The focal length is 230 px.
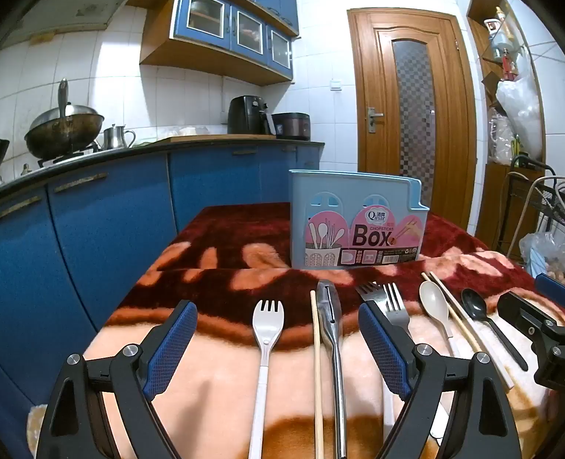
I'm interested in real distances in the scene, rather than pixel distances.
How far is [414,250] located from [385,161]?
4.369ft

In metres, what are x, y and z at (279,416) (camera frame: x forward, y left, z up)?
(0.101, 0.001, -0.110)

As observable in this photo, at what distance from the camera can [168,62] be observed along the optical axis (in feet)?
2.83

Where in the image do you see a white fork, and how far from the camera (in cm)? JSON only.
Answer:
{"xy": [266, 320], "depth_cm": 17.5}

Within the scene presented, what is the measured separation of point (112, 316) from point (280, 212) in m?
0.39

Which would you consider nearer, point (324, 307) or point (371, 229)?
point (324, 307)

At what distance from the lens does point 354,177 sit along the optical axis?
0.24 metres

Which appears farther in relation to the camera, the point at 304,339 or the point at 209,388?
the point at 304,339

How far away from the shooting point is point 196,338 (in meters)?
0.16

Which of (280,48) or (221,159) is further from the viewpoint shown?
(280,48)

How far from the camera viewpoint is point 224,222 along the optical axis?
44.6 cm

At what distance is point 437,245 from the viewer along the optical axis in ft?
1.09

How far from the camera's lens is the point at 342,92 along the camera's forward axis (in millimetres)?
1385

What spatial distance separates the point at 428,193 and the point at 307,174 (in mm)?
1459

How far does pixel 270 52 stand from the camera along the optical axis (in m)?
1.20

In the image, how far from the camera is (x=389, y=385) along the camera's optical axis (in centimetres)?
6.4

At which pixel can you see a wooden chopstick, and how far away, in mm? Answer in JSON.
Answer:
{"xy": [316, 349], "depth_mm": 148}

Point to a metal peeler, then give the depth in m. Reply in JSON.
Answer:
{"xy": [331, 312], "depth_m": 0.183}

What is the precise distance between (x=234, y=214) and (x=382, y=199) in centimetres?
33.4

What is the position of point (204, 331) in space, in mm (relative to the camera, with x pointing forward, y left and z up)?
(171, 66, -86)
